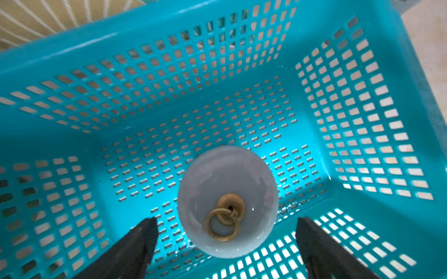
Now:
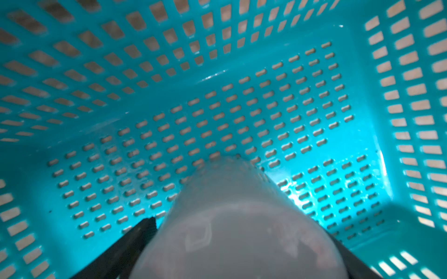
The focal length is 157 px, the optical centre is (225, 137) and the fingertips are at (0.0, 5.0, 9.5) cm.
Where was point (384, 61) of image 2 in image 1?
[307, 86]
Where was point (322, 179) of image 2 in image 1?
[280, 160]
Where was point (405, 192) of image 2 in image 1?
[333, 167]
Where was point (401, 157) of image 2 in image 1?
[326, 144]
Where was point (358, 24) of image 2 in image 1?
[292, 66]
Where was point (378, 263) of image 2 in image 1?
[320, 217]
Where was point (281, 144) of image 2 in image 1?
[251, 137]
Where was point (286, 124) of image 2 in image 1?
[254, 124]
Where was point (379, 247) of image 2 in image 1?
[321, 207]
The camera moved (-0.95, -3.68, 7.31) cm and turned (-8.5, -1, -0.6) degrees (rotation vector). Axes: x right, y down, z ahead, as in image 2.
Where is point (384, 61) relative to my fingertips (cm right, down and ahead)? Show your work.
Match in image 1: (307, 86)
Lens distortion: small
With the camera's turn undone = (307, 86) rotated by (8.5, 1, 0.6) degrees = (317, 59)
Shift in x = 317 − 384 = -67 px
Pixels from centre = 317 − 225 = 92 px
Depth = (focal length × move right − pixels from centre × move ahead) ÷ shift = (157 × (-0.95) − 92 × 7.31) ÷ (-67) = (-149.15 − 672.52) ÷ (-67) = -821.67 ÷ (-67) = 12.3 cm
Right of the camera ≈ 12.5 cm
Down from the camera ≈ -5.6 cm
From the fingertips = (right, down, depth) − fingertips = (12.5, -5.6, 12.3) − (0.0, 5.0, 9.5) = (12.5, -10.6, 2.8) cm
Between the fingers? no
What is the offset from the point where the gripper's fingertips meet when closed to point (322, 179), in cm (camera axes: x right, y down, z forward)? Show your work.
Match in image 1: (280, 160)
Lens distortion: small
With the camera's turn undone = (280, 160) rotated by (8.5, 1, 0.6) degrees = (282, 137)
Shift in y = 137 − 179 = -42 px
Pixels from centre = 137 − 137 = 0 px
Depth = (focal length × move down − pixels from centre × move ahead) ÷ shift = (157 × (-3.68) − 0 × 7.31) ÷ (-42) = (-577.76 − 0) ÷ (-42) = -577.76 ÷ (-42) = 13.8 cm
Right of the camera ≈ 8.5 cm
Down from the camera ≈ 3.4 cm
From the fingertips = (right, down, depth) − fingertips = (8.5, 3.4, 13.8) − (0.0, 5.0, 9.5) = (8.5, -1.6, 4.3) cm
Between the fingers? no
